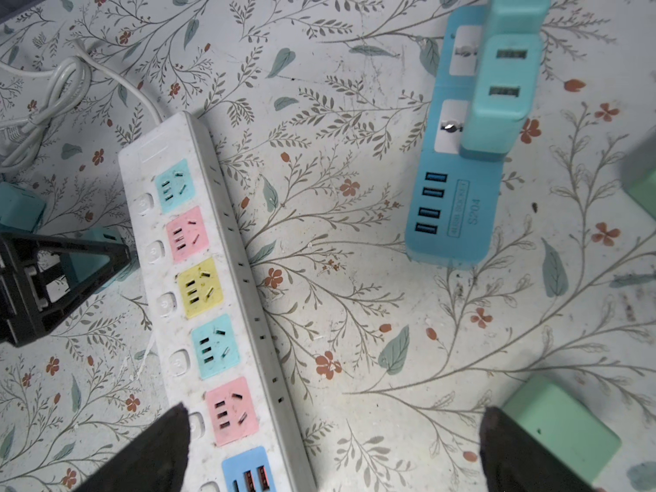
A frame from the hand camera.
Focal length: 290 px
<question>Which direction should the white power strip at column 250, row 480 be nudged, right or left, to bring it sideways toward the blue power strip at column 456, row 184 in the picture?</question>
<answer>right</answer>
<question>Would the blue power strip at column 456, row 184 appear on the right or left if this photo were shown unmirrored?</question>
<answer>right</answer>
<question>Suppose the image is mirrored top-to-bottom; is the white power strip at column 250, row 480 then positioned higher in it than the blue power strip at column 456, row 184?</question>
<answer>yes</answer>
